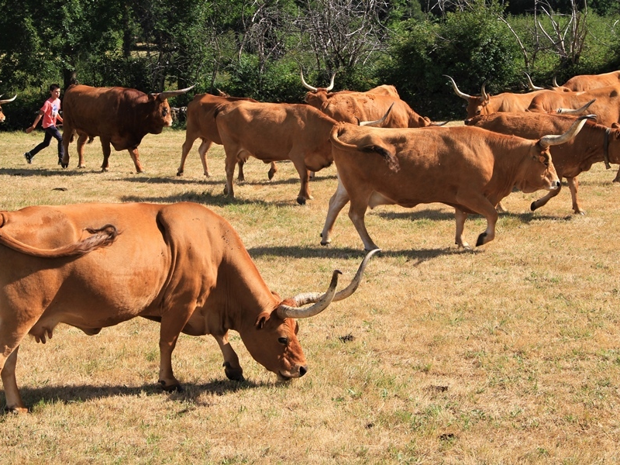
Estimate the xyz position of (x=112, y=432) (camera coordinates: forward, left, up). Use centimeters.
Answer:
(619, 142, -144)

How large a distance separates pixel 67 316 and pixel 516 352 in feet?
13.4

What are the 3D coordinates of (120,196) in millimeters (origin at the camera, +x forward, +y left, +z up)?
(16341, 3591, 683)

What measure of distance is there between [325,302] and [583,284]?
4925 mm

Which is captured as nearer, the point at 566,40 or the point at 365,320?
the point at 365,320

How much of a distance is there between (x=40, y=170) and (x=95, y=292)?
14462 millimetres

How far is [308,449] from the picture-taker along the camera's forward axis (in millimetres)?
6000

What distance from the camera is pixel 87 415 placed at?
21.2 feet

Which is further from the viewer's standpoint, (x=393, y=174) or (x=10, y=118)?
(x=10, y=118)

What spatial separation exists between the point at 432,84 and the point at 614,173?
14334mm

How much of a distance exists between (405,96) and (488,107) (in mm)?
13149

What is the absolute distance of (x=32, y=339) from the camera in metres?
8.21

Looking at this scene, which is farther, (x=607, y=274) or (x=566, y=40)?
(x=566, y=40)

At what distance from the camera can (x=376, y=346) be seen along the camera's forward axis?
8201mm

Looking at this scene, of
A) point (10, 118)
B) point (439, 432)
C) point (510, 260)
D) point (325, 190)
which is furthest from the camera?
point (10, 118)

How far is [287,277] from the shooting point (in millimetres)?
10743

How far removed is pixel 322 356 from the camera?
7875 mm

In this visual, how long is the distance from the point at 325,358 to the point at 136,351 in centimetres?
175

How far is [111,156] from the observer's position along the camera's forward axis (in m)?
22.7

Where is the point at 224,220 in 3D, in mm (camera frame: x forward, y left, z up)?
(7194, 715, 100)

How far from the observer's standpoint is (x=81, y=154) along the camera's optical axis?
20.4m

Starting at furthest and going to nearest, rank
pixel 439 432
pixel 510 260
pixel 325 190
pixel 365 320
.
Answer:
pixel 325 190, pixel 510 260, pixel 365 320, pixel 439 432

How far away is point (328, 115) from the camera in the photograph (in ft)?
63.4
